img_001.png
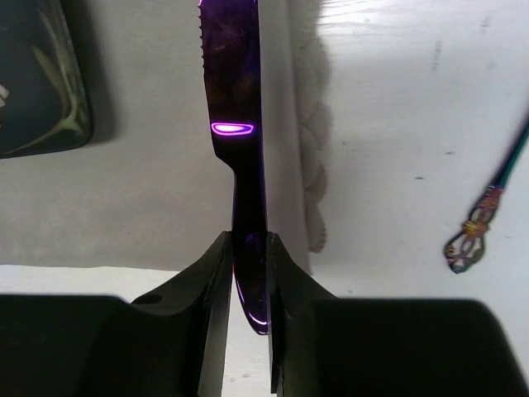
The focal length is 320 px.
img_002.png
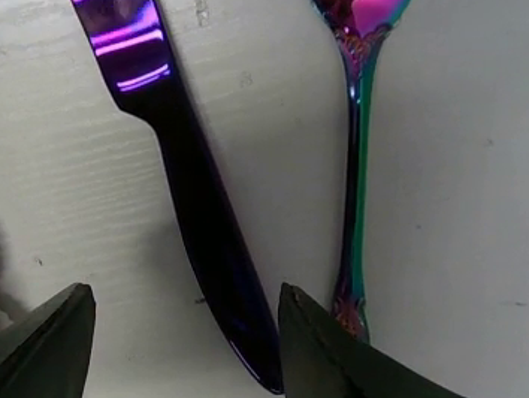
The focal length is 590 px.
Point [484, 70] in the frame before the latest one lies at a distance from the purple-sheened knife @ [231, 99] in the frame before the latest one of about 0.143 m.
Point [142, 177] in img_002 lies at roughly 0.164 m from the camera.
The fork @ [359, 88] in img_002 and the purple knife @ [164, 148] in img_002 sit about 0.053 m from each other.
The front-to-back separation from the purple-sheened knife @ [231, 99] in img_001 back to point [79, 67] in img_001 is 0.076 m.
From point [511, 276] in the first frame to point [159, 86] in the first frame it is 0.262 m.
